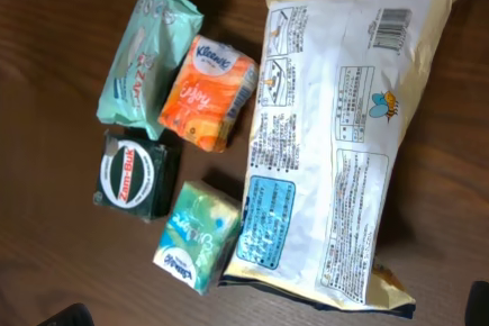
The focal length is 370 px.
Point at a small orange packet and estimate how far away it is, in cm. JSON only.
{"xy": [216, 83], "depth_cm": 26.0}
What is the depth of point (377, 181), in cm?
19.4
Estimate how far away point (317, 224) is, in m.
0.229
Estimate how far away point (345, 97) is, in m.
0.203
